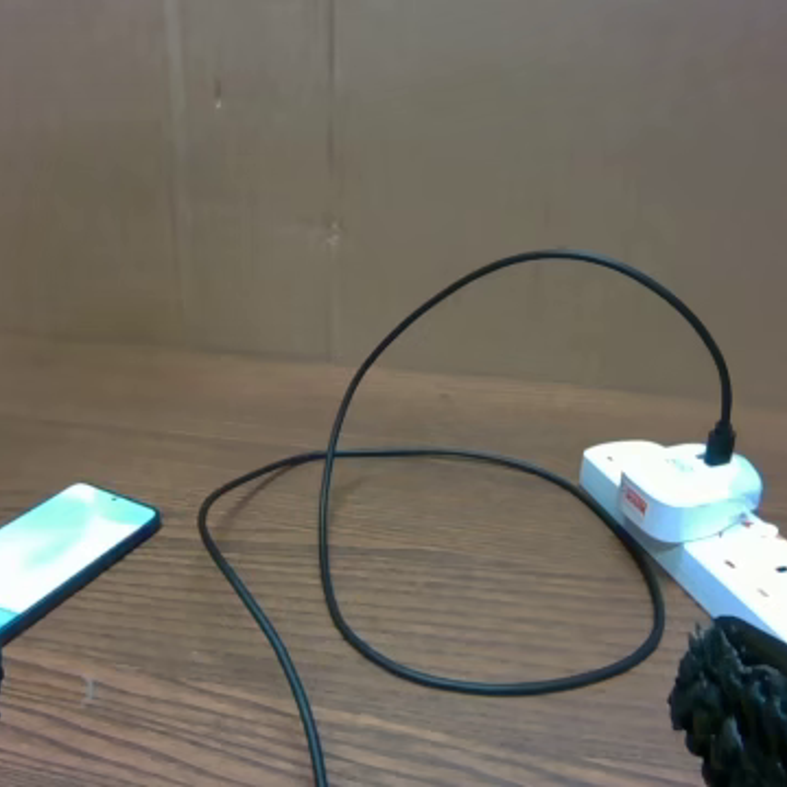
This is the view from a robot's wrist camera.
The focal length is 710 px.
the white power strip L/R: right
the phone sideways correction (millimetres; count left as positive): +175
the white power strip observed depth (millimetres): 366
